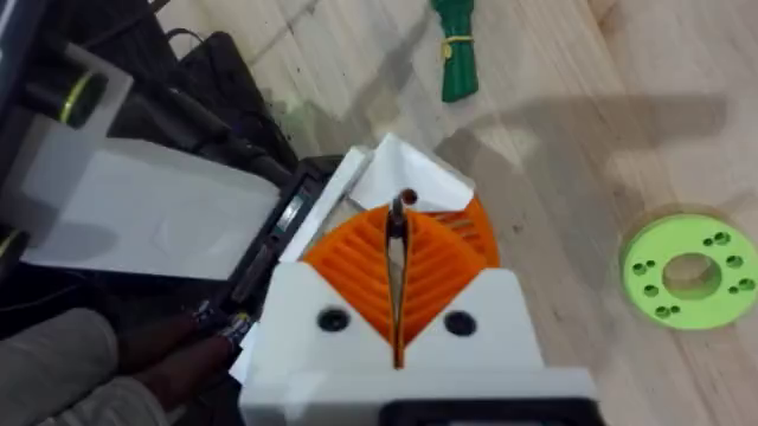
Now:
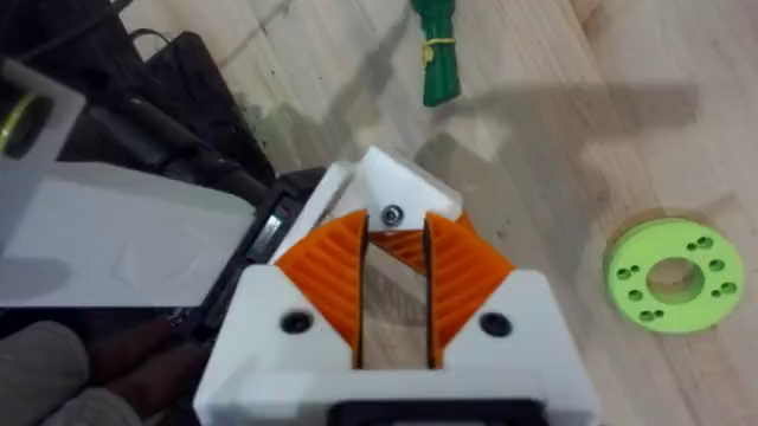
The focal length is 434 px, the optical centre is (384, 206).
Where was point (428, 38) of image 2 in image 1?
[447, 35]
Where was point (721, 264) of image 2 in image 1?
[739, 260]
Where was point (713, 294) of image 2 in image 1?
[731, 290]
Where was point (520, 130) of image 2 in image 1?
[537, 126]
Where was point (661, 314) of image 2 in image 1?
[677, 310]
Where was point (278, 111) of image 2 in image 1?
[303, 107]
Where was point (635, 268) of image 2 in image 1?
[650, 263]
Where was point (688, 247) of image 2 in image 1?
[705, 243]
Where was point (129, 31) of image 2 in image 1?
[166, 31]
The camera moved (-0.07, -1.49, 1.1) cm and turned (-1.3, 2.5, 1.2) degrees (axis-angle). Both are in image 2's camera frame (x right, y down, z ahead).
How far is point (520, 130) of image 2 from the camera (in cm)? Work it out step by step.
In image 1: (537, 126)
Lens distortion: small
Without the rotation = (537, 126) rotated by (1.3, -2.5, -1.2) degrees = (515, 114)
Disparity in y = 114 - 130 = -16 px
Pixels from centre = 114 - 206 = -92 px
Depth = (focal length * move down - pixels from centre * move ahead) / disparity = (434 * (-1.49) - (-92) * 1.1) / (-16) = (-646.66 - (-101.2)) / (-16) = -545.46 / (-16) = 34.1 cm
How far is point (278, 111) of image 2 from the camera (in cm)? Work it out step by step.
In image 1: (303, 107)
Lens distortion: small
Without the rotation = (303, 107) rotated by (1.3, -2.5, -1.2) degrees = (281, 98)
Disparity in y = 98 - 111 = -13 px
Pixels from centre = 98 - 206 = -108 px
Depth = (focal length * move down - pixels from centre * move ahead) / disparity = (434 * (-1.49) - (-108) * 1.1) / (-13) = (-646.66 - (-118.8)) / (-13) = -527.86 / (-13) = 40.6 cm
